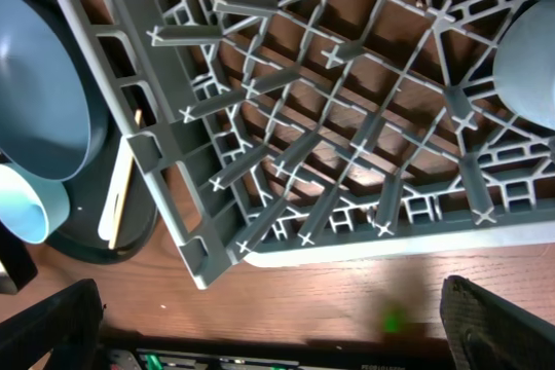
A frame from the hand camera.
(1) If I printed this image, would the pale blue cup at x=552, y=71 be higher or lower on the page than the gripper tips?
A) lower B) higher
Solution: B) higher
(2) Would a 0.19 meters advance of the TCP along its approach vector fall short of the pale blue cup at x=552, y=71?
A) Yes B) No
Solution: B) No
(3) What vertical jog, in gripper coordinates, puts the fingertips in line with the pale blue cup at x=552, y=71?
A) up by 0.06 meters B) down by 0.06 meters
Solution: A) up by 0.06 meters
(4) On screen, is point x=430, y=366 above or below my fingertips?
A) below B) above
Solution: A) below
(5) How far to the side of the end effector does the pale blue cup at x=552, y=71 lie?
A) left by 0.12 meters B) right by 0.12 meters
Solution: B) right by 0.12 meters
